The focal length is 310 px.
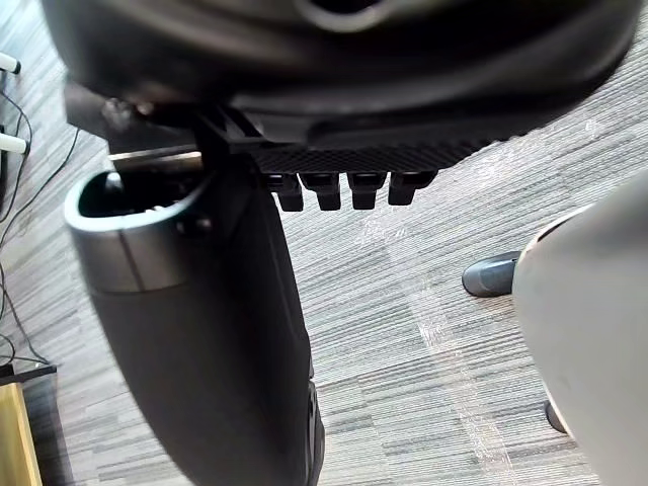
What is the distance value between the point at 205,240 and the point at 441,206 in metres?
0.579

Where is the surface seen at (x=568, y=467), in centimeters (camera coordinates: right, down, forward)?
(38.7, 35.7, 48.3)

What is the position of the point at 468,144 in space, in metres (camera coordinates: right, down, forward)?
(0.028, -0.021, 0.061)

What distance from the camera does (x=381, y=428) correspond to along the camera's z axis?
0.608 metres

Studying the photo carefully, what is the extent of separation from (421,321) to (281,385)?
22.26 inches

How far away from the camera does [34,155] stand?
118.9 cm

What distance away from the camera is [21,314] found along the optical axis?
1191mm

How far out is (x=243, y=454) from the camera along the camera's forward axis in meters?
0.055

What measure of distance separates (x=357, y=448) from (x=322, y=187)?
0.678m

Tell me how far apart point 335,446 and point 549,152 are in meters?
0.694

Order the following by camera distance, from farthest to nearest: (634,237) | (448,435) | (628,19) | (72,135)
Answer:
1. (72,135)
2. (448,435)
3. (634,237)
4. (628,19)

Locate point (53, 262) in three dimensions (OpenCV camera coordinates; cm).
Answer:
(-101.3, 5.7, 110.7)

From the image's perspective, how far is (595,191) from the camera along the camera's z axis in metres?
0.478

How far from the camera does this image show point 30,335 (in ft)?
3.799

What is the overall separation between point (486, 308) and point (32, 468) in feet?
4.571

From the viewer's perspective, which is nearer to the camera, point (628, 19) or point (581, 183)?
point (628, 19)

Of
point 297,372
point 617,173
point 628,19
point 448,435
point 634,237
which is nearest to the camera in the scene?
point 628,19

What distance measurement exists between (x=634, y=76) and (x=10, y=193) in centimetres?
197.2

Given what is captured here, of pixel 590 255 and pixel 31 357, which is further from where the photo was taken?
pixel 31 357

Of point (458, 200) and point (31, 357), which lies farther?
point (31, 357)

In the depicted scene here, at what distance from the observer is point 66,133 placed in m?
1.104

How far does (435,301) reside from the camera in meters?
0.572

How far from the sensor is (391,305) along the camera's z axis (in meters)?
0.605
